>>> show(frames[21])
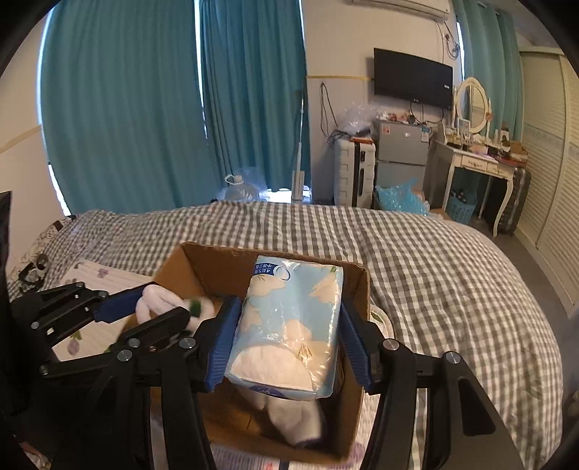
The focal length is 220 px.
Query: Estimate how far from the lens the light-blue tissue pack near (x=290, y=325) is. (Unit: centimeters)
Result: About 9.8 cm.
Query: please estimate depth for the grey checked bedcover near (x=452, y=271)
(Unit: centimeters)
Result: About 30.1 cm.
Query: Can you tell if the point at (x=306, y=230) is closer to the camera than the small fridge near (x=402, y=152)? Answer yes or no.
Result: Yes.
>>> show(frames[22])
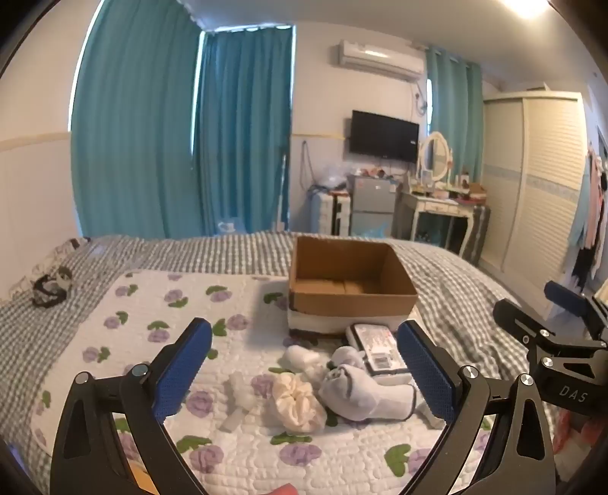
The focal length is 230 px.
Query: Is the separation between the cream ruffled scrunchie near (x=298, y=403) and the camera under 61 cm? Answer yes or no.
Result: Yes.
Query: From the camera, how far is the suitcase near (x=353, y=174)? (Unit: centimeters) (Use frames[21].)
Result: About 151.6 cm.
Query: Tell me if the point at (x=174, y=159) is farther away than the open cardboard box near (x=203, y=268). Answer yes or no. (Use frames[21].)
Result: Yes.
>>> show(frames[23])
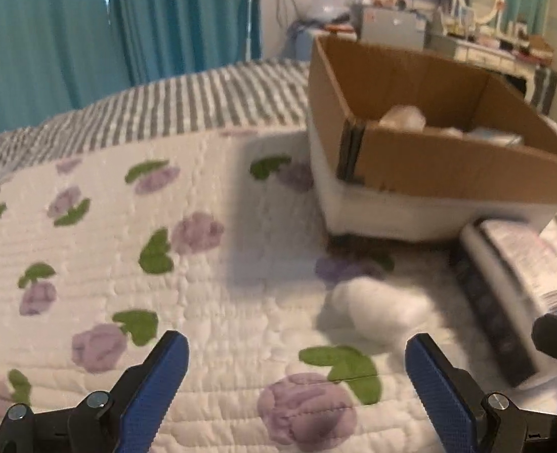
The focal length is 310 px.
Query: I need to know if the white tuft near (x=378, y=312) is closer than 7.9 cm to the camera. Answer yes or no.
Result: No.
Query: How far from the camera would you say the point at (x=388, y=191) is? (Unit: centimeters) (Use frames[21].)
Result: About 128.9 cm.
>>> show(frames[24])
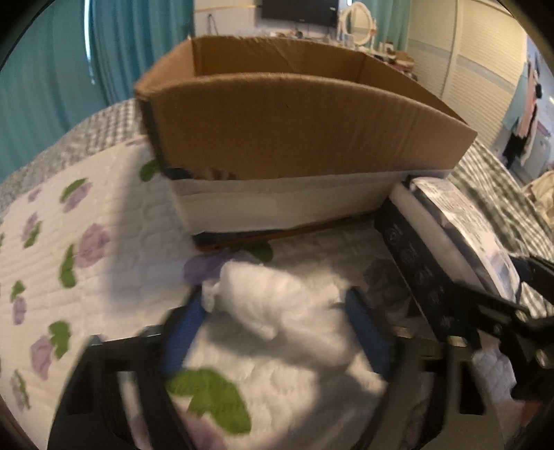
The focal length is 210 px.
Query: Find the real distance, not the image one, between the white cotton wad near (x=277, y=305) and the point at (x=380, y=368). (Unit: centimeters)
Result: About 5.3 cm.
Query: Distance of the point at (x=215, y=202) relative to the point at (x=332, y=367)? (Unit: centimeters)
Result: About 10.4 cm.
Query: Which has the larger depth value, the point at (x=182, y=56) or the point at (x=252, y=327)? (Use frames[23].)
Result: The point at (x=182, y=56).
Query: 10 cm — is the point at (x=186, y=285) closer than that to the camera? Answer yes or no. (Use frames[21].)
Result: No.
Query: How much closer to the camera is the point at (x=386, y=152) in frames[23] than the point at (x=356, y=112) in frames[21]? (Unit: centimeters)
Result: 130.2 cm.
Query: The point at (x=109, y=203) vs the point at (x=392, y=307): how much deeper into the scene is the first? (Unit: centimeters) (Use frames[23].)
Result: About 12.7 cm.
